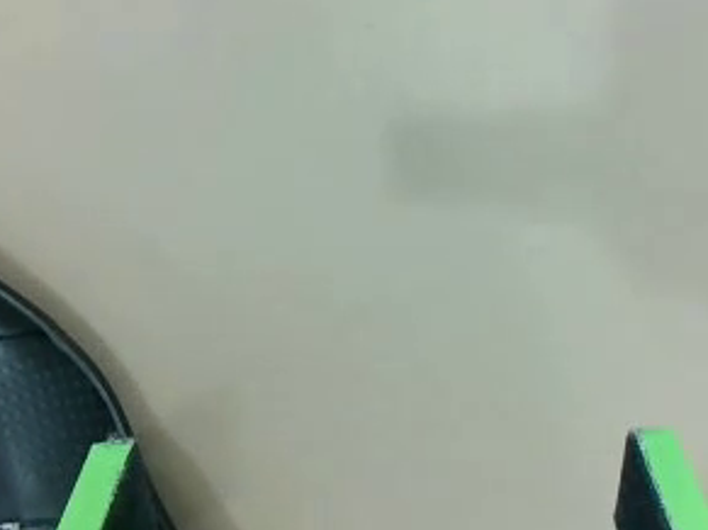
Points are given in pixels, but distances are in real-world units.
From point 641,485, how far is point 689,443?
211 millimetres

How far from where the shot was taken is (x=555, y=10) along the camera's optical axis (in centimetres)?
27.7

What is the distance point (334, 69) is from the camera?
30.1 centimetres

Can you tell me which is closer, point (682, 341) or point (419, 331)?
point (682, 341)

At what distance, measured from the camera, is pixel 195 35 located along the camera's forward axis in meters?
0.310

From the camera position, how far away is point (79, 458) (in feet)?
1.078

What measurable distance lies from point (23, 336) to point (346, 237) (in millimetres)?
137

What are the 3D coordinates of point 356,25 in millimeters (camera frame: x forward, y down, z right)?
(294, -82, 1)

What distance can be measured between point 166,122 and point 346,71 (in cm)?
7.3

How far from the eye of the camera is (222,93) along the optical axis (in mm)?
314

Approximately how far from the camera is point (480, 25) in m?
0.284

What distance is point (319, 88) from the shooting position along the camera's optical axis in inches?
12.00

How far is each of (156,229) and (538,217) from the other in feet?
0.478

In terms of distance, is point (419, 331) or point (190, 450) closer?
point (419, 331)

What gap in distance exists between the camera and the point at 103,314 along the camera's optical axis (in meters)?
0.358

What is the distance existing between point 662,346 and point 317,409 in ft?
0.442

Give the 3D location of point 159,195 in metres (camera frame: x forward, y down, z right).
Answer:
(0.334, -0.026, -0.075)

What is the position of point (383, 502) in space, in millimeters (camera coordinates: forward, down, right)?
(353, 97, 12)

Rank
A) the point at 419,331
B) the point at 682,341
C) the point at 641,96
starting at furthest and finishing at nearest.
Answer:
1. the point at 419,331
2. the point at 682,341
3. the point at 641,96

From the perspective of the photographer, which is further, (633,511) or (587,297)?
(587,297)

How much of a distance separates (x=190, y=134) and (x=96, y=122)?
0.135 feet

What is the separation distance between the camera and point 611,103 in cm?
28.2

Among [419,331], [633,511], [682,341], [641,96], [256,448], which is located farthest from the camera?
[256,448]
